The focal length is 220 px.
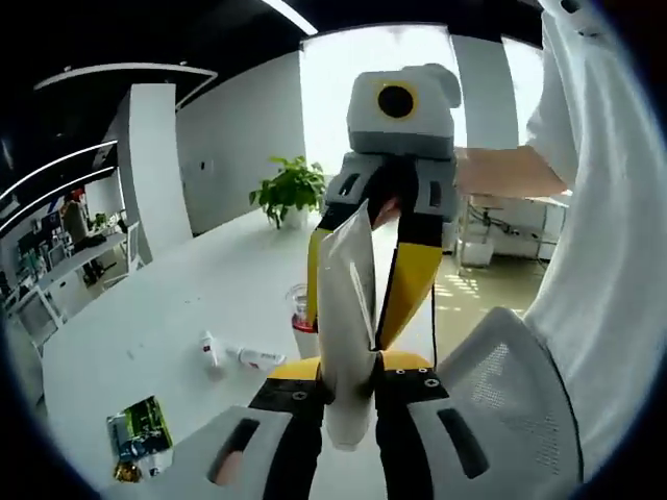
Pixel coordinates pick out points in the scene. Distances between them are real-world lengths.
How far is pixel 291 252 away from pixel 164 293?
0.49 meters

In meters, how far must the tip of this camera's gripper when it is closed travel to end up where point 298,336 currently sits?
0.16

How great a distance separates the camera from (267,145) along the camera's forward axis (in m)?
2.47

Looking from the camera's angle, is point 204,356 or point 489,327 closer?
point 489,327

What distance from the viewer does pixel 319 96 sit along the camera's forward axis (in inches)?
83.66

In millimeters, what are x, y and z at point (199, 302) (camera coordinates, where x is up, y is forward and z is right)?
(-148, 519, -387)

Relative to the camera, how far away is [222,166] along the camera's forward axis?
2.74m

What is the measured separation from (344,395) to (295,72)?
2.97m

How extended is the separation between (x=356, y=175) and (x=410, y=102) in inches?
2.50

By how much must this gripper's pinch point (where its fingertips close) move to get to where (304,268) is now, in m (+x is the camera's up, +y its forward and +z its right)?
(-0.006, 0.549, -0.099)

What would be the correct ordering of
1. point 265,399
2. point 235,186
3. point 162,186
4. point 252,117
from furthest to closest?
point 235,186 > point 252,117 > point 162,186 > point 265,399

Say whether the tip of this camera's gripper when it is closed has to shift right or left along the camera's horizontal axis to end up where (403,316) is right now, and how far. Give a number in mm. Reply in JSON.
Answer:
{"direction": "right", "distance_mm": 32}

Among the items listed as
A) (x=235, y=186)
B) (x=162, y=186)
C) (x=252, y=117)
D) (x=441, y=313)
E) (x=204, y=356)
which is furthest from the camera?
(x=235, y=186)

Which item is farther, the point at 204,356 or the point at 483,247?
the point at 483,247

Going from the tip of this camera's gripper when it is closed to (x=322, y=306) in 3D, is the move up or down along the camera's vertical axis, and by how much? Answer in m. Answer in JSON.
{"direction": "up", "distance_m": 0.028}

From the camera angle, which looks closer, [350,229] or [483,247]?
[350,229]

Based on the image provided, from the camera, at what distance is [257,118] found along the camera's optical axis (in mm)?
2350

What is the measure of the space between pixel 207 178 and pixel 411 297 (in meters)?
3.66

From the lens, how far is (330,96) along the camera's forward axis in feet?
6.87

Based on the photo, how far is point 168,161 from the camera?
6.643 ft

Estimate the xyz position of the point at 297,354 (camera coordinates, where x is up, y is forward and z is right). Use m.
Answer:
(-0.190, 0.364, -0.073)

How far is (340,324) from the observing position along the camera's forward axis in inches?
3.38

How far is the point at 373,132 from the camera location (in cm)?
13.8

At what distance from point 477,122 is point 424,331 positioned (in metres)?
2.35

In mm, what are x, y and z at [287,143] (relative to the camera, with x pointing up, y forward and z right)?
(1289, 2400, -614)

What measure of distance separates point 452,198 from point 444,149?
1.76 inches

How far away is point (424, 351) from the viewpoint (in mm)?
341
